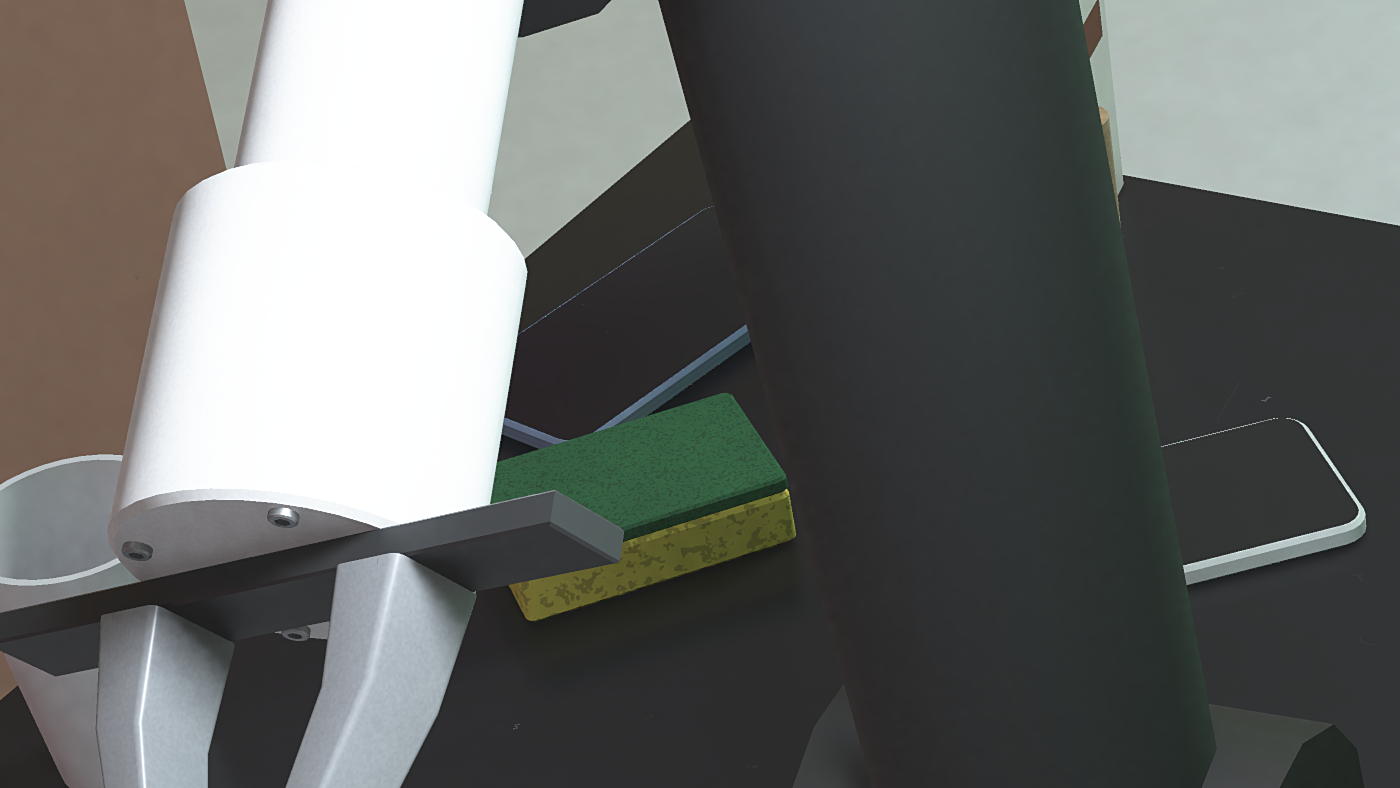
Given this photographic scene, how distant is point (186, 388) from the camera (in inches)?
23.53

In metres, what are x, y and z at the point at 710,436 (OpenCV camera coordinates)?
(0.004, 0.015, 1.302)

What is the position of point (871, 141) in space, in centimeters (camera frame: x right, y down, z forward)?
(3.3, -4.9, 72.8)

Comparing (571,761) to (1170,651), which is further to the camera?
(571,761)

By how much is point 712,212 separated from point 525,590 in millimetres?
260

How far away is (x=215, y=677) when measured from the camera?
0.622 meters

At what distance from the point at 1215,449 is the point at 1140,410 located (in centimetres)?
47.9

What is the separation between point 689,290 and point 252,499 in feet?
2.774

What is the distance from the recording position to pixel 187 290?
23.96 inches

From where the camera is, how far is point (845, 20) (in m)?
0.709

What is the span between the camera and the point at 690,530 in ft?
4.170

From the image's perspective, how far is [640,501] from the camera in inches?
50.16

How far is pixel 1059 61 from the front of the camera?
740 millimetres

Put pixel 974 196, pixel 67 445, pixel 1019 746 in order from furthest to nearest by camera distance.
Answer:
pixel 67 445 > pixel 1019 746 > pixel 974 196

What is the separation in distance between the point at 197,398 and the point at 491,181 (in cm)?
7.3

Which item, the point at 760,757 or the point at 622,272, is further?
the point at 622,272

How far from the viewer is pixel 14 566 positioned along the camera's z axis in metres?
1.222
